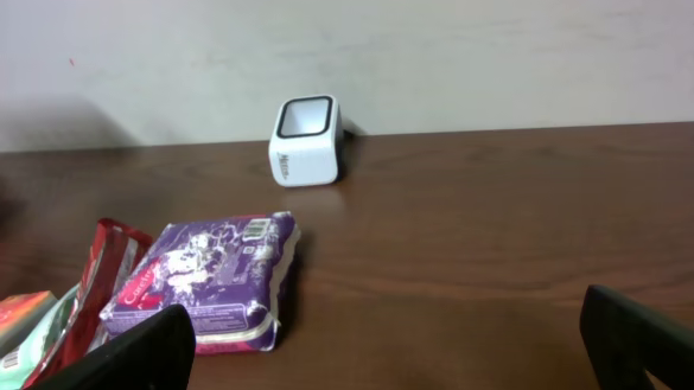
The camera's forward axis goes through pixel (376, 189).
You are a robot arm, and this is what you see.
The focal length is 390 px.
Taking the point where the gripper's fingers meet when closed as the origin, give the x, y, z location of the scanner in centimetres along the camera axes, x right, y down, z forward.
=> (-8.7, -9.4, 39.2)
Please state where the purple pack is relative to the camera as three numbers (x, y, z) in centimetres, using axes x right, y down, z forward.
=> (-12.5, 6.8, 28.8)
